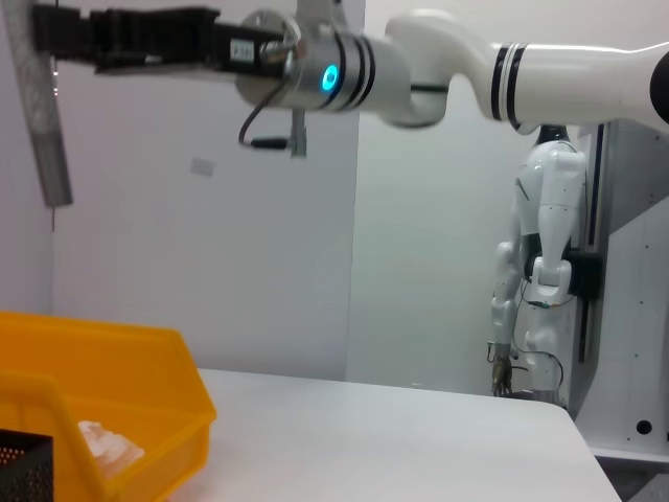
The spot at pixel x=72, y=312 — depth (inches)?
Roughly 33.6 inches.
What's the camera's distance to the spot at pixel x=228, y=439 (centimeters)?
Roughly 58.7 centimeters.
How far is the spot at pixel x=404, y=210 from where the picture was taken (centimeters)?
Looks like 256.6 centimeters.
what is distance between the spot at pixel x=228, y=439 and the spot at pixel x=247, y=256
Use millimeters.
Around 295 millimeters.
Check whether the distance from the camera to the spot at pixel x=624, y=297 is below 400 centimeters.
Yes
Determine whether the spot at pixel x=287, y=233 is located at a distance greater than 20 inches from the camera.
Yes
